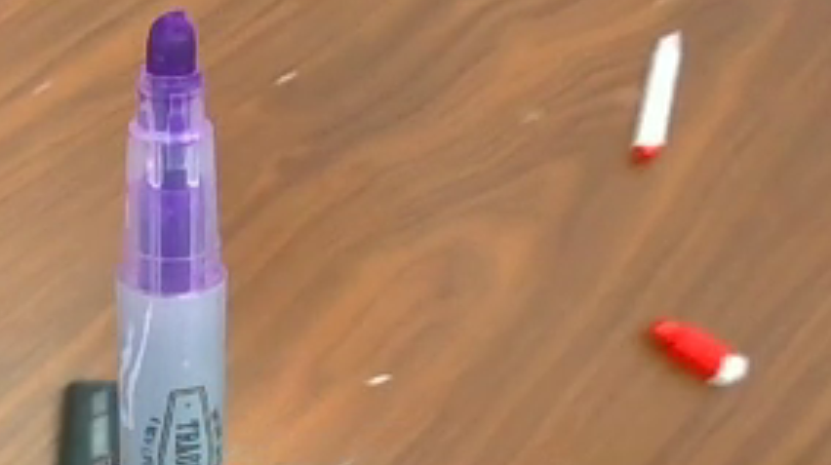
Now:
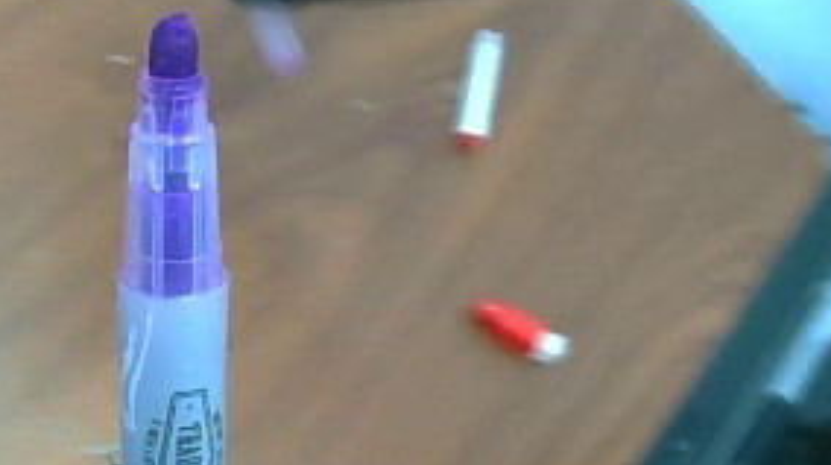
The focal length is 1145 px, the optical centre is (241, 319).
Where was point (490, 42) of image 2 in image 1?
[670, 45]
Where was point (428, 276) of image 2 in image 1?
[601, 295]
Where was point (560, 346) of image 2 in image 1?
[741, 368]
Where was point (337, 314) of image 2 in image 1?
[505, 336]
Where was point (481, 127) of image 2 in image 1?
[660, 136]
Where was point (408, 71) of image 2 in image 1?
[581, 79]
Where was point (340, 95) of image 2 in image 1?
[510, 106]
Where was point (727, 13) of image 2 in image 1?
out of view
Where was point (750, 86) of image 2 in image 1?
out of view
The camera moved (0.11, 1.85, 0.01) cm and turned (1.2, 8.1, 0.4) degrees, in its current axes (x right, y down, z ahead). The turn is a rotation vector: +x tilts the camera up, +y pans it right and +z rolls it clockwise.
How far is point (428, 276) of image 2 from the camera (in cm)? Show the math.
Same point in image 1: (601, 295)
Lens distortion: small
Without the rotation = (601, 295) rotated by (-1.2, -8.1, -0.4) degrees = (429, 318)
Parallax in y = 318 - 276 = 42 px
Pixels from centre = 318 - 319 = -1 px
Depth = (focal length * move down - pixels from centre * move ahead) / parallax = (1145 * 1.85 - (-1) * 0.01) / 42 = (2118.25 - (-0.01)) / 42 = 2118.26 / 42 = 50.4 cm
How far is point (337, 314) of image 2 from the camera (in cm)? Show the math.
Same point in image 1: (505, 336)
Lens distortion: small
Without the rotation = (505, 336) rotated by (-1.2, -8.1, -0.4) degrees = (339, 358)
Parallax in y = 358 - 314 = 44 px
Pixels from centre = 358 - 319 = 39 px
Depth = (focal length * move down - pixels from centre * move ahead) / parallax = (1145 * 1.85 - 39 * 0.01) / 44 = (2118.25 - 0.39) / 44 = 2117.86 / 44 = 48.1 cm
